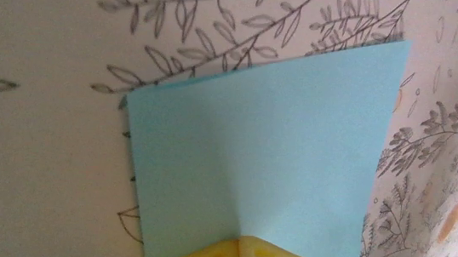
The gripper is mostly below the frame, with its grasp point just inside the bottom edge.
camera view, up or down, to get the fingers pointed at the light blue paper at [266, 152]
up
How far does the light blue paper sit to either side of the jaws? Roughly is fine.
7 millimeters to the right
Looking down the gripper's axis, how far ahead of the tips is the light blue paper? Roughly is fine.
6 millimeters
